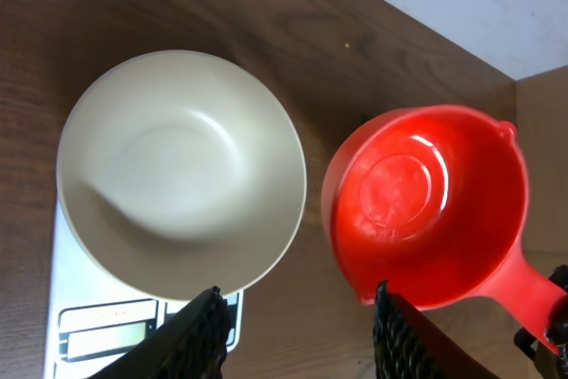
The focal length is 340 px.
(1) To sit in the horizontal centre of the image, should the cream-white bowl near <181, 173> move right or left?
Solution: right
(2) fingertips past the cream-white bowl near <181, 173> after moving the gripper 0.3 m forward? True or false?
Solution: true
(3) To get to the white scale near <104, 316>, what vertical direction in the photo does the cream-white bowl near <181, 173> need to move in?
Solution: down
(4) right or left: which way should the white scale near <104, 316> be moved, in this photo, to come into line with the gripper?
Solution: right
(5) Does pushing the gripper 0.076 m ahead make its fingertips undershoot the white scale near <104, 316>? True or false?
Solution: true
